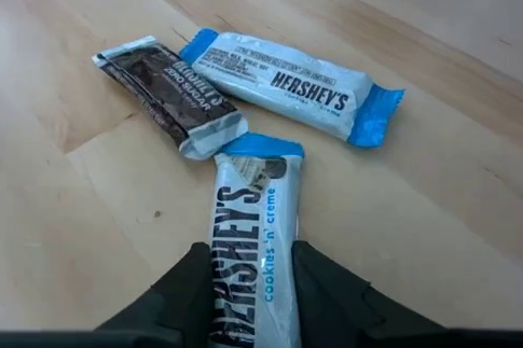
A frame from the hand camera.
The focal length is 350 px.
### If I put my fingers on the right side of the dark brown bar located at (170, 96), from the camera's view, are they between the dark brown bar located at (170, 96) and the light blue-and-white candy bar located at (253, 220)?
Yes

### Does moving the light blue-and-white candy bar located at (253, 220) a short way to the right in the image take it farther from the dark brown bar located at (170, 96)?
Yes

